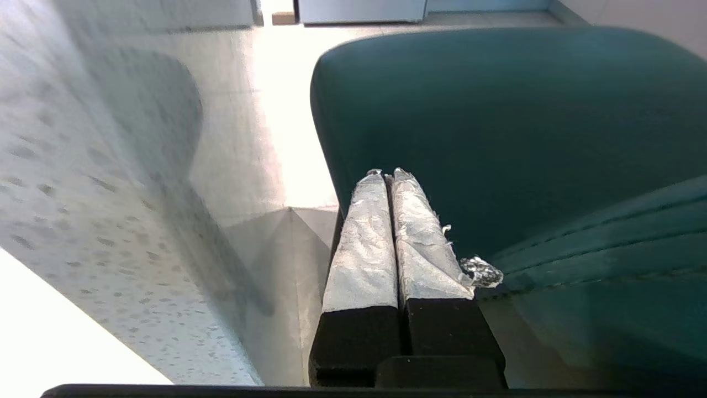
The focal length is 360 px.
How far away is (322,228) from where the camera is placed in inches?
38.50

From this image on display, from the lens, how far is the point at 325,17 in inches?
65.91

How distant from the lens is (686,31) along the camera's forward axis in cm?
125.3

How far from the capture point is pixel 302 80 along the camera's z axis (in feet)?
4.69

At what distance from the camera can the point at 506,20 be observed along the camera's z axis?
6.256 ft

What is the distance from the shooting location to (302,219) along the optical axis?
38.34 inches
